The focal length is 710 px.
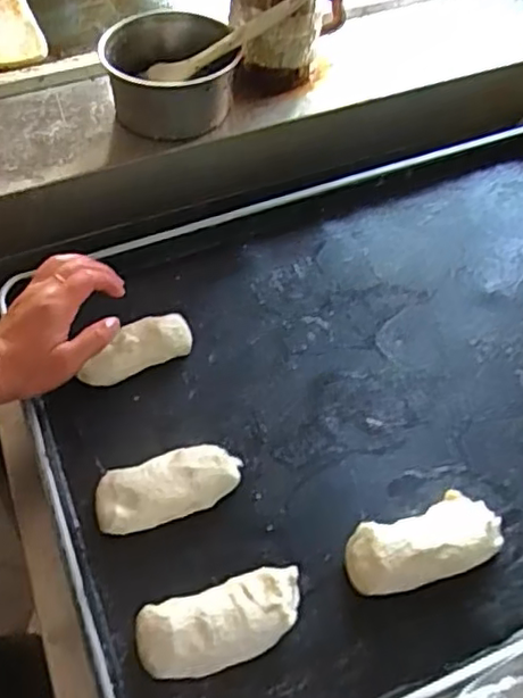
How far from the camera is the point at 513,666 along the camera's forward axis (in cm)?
46.9

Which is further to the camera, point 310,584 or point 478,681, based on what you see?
point 310,584

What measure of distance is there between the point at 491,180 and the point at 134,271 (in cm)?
37.6

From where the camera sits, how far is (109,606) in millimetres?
493

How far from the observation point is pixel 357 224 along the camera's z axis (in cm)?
69.0

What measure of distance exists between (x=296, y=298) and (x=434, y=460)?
0.174m

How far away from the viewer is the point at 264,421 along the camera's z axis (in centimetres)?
57.8

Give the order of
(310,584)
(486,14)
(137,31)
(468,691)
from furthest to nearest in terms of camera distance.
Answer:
(486,14) > (137,31) > (310,584) > (468,691)

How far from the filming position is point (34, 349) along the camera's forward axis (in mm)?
497

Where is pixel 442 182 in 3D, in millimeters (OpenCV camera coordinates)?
(180, -172, 724)

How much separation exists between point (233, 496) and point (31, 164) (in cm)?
34.0

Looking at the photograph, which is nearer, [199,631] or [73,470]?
[199,631]

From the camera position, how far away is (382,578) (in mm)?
495

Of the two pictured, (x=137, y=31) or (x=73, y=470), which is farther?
(x=137, y=31)

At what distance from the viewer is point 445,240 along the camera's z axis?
692 mm

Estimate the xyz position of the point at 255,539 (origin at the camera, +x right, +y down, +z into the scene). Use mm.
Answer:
(-8, 127, 528)

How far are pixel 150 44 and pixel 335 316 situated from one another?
1.082 feet

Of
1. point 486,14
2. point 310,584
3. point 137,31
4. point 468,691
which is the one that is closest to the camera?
point 468,691

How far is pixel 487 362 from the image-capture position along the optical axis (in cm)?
62.6

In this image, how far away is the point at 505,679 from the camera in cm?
46.4

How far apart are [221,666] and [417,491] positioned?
187 mm

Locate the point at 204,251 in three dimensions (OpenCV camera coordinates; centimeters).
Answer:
(-5.5, -9.2, 64.8)

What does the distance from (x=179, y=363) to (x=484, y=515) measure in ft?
0.803
